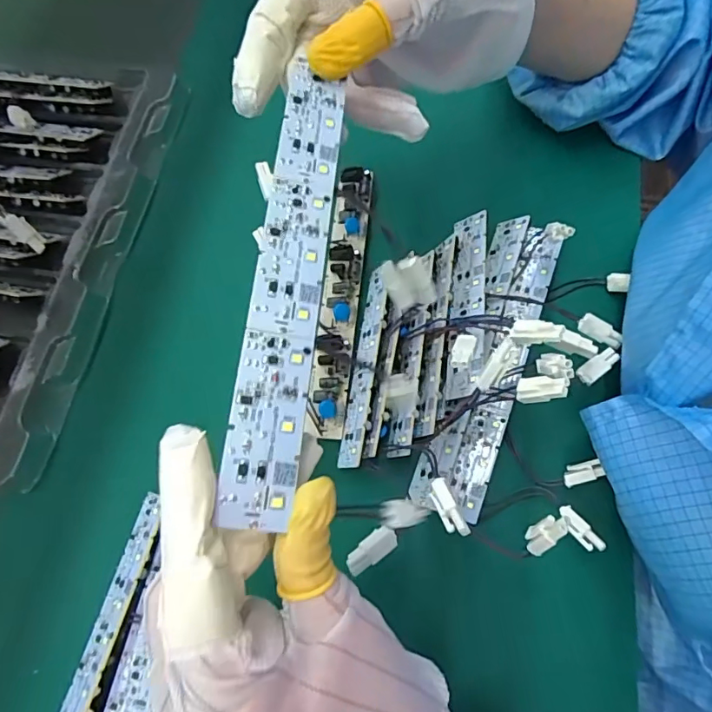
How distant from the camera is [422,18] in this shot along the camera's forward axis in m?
0.208

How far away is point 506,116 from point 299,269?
0.253 m

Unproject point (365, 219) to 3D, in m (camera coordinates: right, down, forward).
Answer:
(0.006, -0.094, 0.338)

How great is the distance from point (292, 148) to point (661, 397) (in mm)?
189

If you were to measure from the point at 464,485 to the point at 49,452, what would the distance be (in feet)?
0.802

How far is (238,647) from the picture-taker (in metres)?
0.127

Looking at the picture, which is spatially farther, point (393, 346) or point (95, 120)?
point (95, 120)

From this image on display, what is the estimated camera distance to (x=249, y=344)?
166 millimetres

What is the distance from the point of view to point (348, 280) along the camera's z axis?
0.322 metres

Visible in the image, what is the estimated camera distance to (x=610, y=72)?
1.033ft

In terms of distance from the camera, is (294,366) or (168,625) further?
(294,366)

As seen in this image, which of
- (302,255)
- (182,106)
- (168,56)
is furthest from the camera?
(168,56)

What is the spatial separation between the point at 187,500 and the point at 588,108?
339 mm

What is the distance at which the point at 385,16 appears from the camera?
204 millimetres

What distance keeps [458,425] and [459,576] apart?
82 mm

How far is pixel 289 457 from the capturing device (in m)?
0.158

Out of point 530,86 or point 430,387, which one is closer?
point 430,387

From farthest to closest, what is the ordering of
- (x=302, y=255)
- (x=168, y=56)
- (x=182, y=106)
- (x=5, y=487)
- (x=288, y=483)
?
(x=168, y=56), (x=182, y=106), (x=5, y=487), (x=302, y=255), (x=288, y=483)

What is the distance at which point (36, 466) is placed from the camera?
28.7cm

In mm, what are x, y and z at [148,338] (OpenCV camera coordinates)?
(-148, -13, 349)

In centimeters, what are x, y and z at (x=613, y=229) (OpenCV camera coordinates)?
(19.2, -9.4, 36.6)

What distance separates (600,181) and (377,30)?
0.234 m

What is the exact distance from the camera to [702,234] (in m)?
0.247
